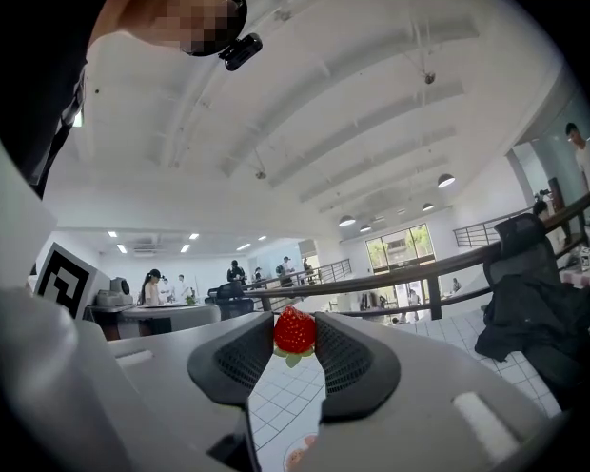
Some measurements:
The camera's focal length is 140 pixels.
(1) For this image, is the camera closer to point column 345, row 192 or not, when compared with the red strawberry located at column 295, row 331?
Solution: No
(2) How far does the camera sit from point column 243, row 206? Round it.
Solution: Around 341 centimetres.
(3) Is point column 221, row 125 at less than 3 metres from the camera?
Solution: Yes
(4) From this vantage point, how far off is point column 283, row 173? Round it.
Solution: The depth is 372 centimetres.
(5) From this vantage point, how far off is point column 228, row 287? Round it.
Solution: The depth is 140 centimetres.
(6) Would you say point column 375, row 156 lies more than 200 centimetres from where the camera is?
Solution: Yes
